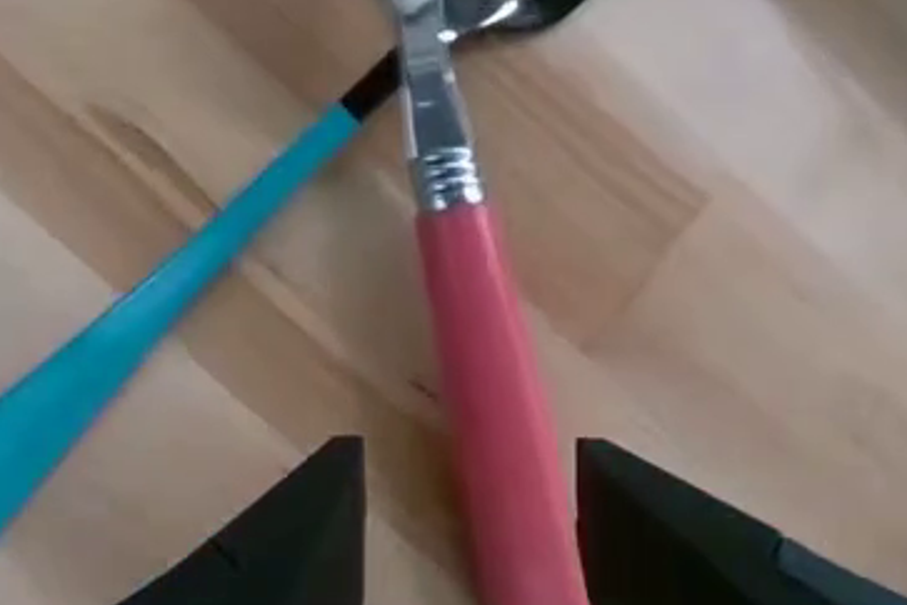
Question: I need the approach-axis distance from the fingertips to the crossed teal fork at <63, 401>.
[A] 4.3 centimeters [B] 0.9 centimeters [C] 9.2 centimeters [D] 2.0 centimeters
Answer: [D] 2.0 centimeters

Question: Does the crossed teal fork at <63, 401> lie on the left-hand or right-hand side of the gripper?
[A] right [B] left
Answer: [B] left

